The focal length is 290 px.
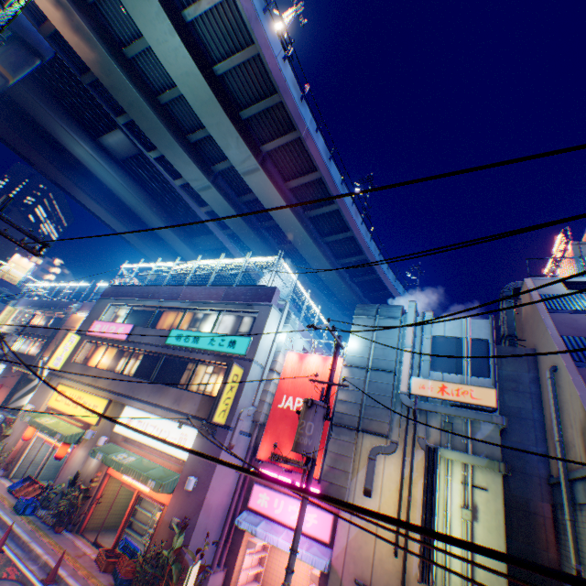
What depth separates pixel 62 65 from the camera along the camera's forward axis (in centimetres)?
2256

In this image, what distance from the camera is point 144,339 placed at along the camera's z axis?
17.9 meters

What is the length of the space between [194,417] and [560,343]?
1490cm

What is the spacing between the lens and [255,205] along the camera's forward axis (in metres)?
27.9

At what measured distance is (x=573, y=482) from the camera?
28.1ft

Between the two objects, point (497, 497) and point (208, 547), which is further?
point (208, 547)

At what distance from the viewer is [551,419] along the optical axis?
10.7 m

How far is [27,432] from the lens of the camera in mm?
17469

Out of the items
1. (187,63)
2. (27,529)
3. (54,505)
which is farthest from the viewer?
(187,63)

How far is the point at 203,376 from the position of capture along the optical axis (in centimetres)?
1523

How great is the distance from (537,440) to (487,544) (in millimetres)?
4918

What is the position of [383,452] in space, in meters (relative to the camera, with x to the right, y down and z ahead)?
(3.40, 6.02, 11.05)

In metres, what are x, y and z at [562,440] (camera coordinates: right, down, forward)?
(8.53, 4.68, 9.27)

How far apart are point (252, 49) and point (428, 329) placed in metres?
18.1

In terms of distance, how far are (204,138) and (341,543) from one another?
26.0m

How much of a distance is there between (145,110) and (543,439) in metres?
28.8

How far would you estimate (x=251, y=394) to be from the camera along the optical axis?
13602mm

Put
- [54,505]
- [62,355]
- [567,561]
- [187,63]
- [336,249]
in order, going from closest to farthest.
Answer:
[567,561] < [54,505] < [187,63] < [62,355] < [336,249]

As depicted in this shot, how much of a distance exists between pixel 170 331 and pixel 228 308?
12.8 ft

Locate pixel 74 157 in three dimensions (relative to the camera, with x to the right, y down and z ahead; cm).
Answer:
(-2285, -1413, 3066)

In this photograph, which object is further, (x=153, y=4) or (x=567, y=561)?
(x=153, y=4)

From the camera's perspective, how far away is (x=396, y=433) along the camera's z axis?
11.2 m
